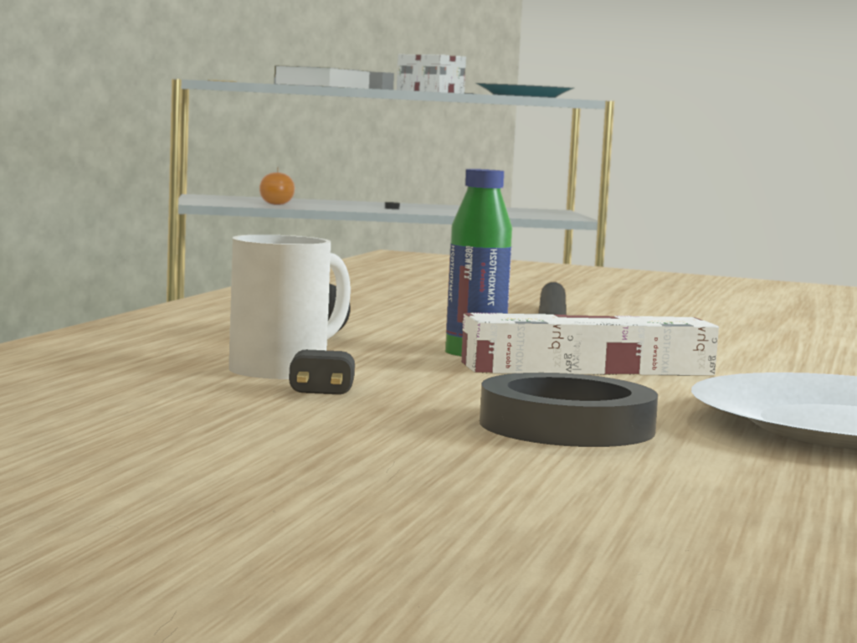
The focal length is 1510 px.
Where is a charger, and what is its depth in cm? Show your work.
Position in the image: (321, 372)
Edge pixels: (289, 370), (354, 373)
Span in pixels = √((354 − 289)² + (373 − 370)²) = 65 px
Actual span ≈ 4.3 cm
Distance = focal length × actual span ÷ span in pixels = 1510 × 4.3 ÷ 65 = 99.9 cm
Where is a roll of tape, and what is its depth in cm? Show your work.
Position in the image: (568, 415)
Edge pixels: (480, 403), (656, 415)
Span in pixels = √((656 − 480)² + (415 − 403)²) = 176 px
Actual span ≈ 10.4 cm
Distance = focal length × actual span ÷ span in pixels = 1510 × 10.4 ÷ 176 = 89.2 cm
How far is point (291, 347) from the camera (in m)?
1.035
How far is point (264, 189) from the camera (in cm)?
287.4
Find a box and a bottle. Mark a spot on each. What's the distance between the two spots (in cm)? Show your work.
Box: at (589, 344), depth ≈ 110.8 cm
Bottle: at (478, 254), depth ≈ 115.0 cm
Gap in the image plane ≈ 10.5 cm
Depth gap = 115.0 − 110.8 = 4.2 cm
Total distance = √(gap in the image plane² + depth gap²) = √(10.5² + 4.2²) = 11.3 cm
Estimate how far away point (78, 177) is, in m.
4.847
